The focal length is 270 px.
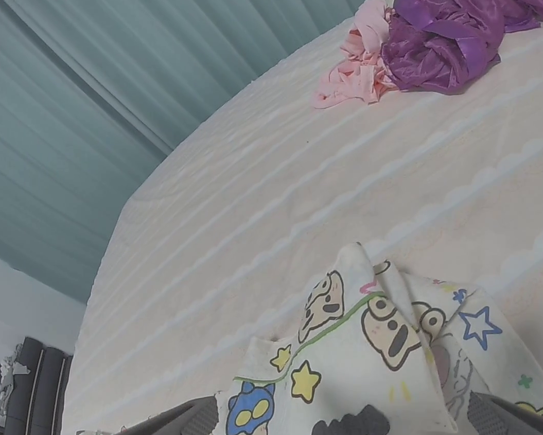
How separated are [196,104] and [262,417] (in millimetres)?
1555

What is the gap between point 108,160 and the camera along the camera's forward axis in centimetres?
155.6

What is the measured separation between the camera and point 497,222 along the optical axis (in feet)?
0.477

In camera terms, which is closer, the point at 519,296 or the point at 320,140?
the point at 519,296

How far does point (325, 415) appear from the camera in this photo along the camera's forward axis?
11.3cm

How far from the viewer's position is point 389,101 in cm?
33.8

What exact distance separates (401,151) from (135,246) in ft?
2.315

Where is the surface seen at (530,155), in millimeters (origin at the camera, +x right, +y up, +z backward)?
(206, 63, -155)

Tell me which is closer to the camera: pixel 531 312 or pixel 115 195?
pixel 531 312

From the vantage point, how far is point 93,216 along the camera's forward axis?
175.1cm

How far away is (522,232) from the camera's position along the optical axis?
0.129 metres

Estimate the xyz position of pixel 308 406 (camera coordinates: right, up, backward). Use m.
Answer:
(0.016, -0.103, -0.122)

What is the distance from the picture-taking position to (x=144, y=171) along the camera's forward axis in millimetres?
1631

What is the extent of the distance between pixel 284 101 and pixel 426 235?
0.530 meters

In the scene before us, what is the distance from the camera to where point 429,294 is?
5.84 inches

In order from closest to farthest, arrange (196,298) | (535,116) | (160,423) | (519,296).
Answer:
(160,423)
(519,296)
(535,116)
(196,298)

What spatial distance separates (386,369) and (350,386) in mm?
22

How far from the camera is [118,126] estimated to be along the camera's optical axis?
1.448 metres

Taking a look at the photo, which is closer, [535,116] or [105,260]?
[535,116]

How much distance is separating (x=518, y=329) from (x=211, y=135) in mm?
915

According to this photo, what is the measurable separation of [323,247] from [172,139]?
4.927 ft

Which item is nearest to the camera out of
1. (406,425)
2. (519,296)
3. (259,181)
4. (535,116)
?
(406,425)

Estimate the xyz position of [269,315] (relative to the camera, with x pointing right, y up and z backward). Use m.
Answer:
(-0.004, -0.089, -0.238)
